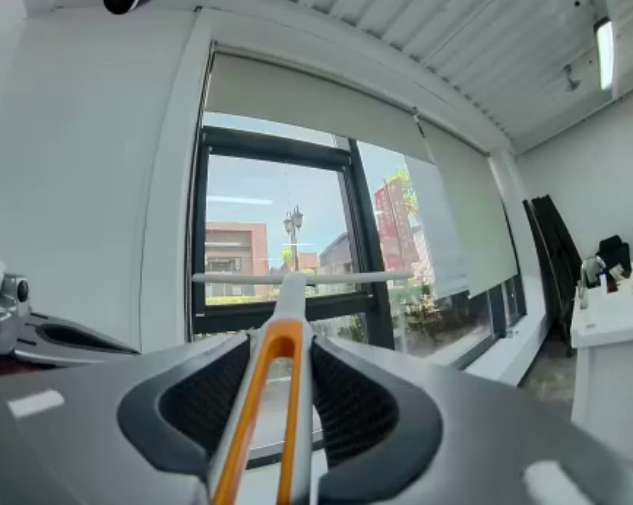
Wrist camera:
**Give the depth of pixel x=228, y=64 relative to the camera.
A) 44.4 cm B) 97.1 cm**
B

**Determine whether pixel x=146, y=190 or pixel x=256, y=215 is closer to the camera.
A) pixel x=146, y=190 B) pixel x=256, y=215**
A

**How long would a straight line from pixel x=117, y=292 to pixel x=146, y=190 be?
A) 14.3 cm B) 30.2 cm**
B

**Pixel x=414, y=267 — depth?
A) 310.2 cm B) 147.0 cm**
B

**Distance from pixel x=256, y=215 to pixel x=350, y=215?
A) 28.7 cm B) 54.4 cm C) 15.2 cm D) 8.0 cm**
B

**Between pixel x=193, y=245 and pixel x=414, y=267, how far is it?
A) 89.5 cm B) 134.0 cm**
B

